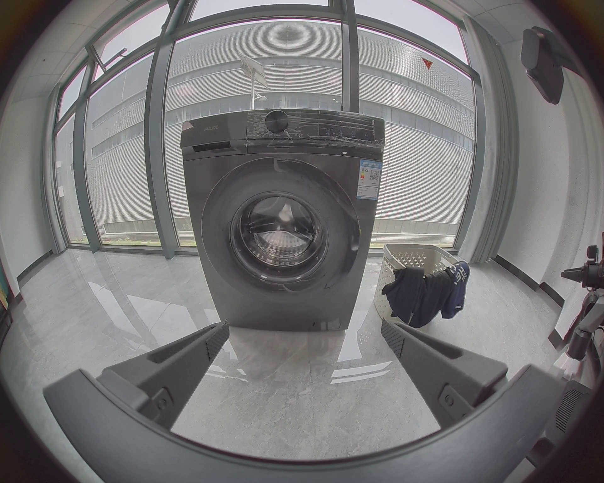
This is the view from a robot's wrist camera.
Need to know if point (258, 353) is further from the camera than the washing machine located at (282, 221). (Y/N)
Y
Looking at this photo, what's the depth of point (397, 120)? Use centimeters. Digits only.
98.0
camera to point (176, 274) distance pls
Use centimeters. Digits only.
103.3
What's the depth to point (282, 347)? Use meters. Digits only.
0.618
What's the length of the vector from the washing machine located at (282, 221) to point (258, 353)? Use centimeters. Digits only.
54.5
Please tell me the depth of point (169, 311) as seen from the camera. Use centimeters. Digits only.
71.6
